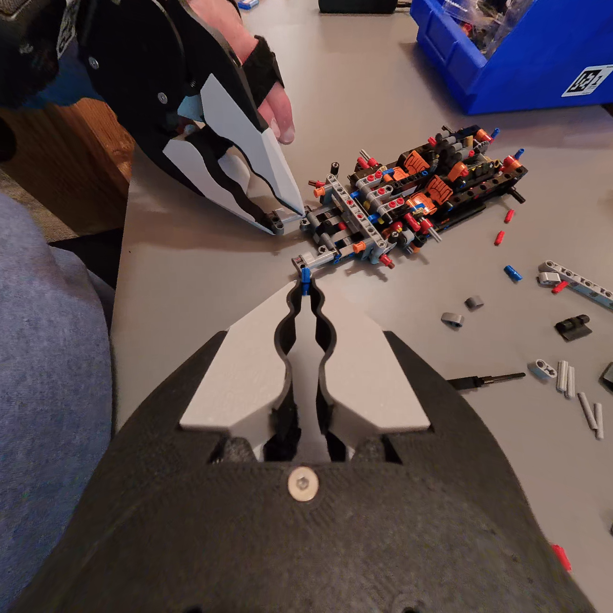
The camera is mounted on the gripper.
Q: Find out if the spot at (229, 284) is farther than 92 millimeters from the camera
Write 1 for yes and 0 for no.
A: 1
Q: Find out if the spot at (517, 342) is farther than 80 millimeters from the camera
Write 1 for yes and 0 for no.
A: 1
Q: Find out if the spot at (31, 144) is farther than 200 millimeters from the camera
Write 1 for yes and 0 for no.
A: 1
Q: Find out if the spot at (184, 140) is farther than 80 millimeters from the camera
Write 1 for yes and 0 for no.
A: 1
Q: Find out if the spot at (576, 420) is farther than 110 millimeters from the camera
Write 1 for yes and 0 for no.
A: 1
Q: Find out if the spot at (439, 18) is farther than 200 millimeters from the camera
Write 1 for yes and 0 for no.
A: 1
